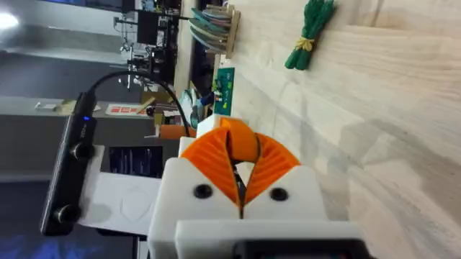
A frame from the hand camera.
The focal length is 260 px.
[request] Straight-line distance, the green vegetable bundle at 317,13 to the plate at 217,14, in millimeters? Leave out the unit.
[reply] 388
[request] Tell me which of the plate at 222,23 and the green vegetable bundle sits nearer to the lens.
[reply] green vegetable bundle
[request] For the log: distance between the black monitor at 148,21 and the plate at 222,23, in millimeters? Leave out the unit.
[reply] 5550
